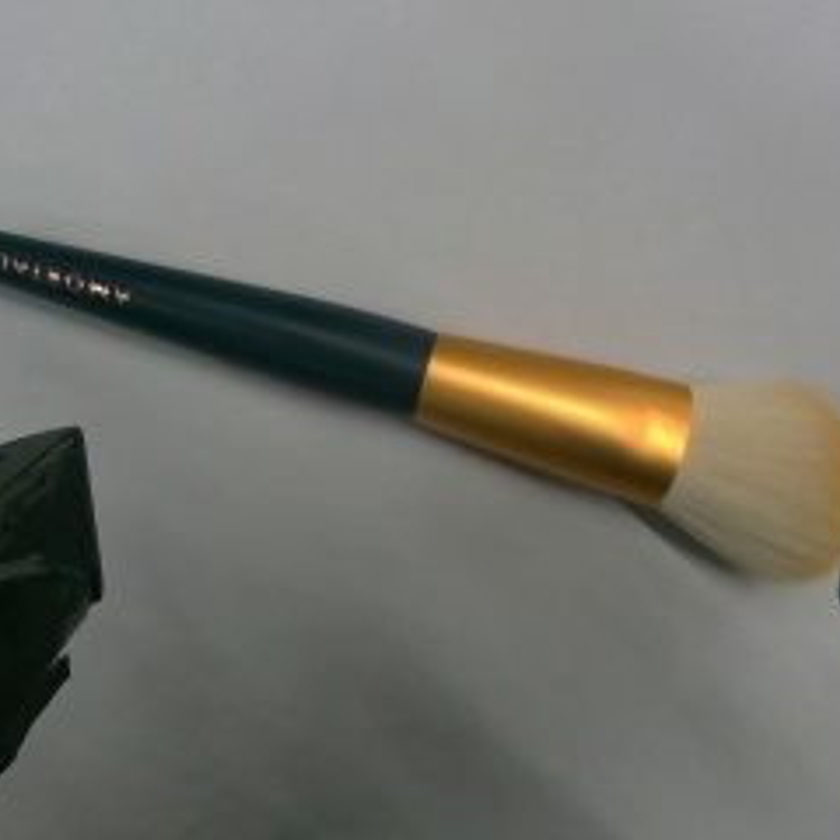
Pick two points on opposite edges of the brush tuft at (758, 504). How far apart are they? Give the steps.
Real size ≈ 3.5 cm
Edge pixels: (743, 573), (786, 382)
Size in the image = √((786 − 743)² + (573 − 382)²) = 196 px
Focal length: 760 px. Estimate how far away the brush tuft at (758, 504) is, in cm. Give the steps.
Distance = focal length × real size / size in the image = 760 × 3.5 / 196 = 13.6 cm
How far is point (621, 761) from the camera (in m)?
0.143
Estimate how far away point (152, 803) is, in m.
0.144
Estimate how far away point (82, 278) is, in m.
0.139
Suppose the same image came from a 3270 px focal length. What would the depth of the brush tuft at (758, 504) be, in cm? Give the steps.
Distance = focal length × real size / size in the image = 3270 × 3.5 / 196 = 58.4 cm
